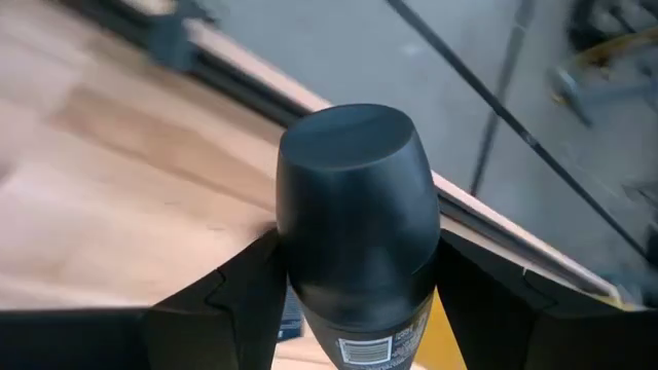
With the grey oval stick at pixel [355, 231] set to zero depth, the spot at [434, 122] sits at 152.9 centimetres.
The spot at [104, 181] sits 20.8 centimetres from the camera.
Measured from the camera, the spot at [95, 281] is 20.7 centimetres away.
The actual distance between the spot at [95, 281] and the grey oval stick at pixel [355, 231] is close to 20.8 centimetres.
